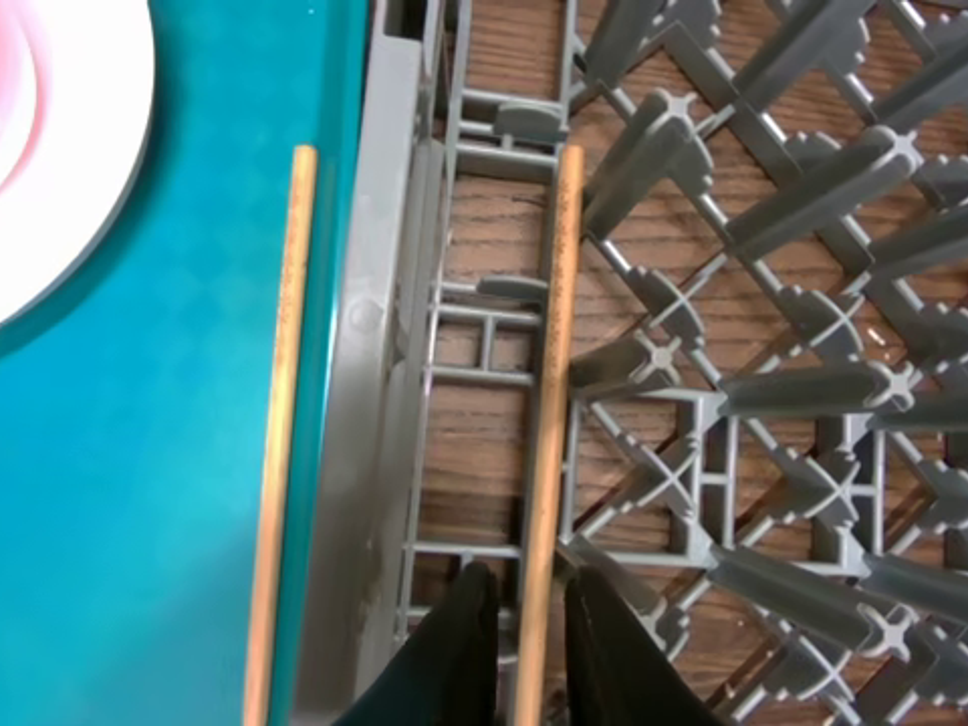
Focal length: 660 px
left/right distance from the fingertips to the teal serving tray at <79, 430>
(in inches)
left 5.4

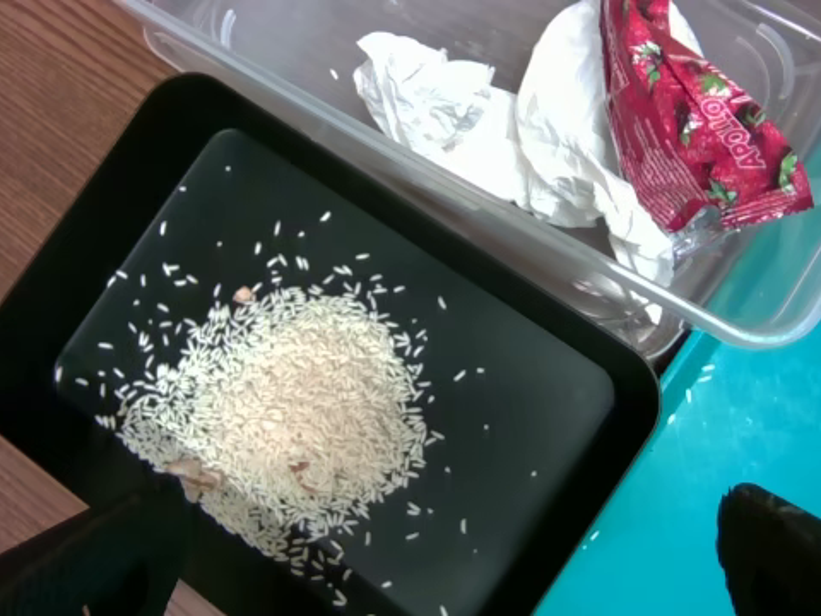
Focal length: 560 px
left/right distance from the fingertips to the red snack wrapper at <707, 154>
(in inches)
right 3.7

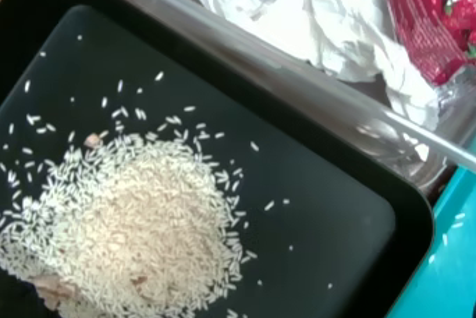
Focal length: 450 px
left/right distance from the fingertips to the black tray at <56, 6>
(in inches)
left 5.1

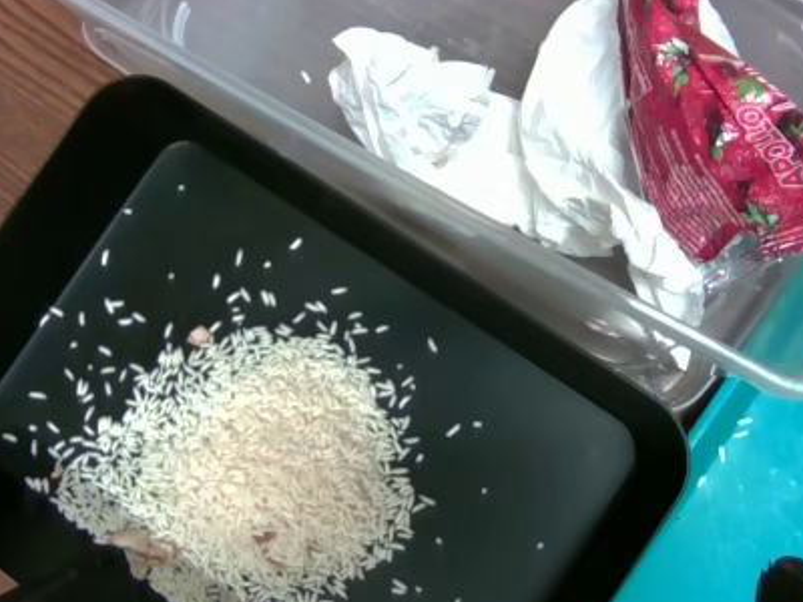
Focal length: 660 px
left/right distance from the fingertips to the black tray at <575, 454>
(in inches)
right 2.0

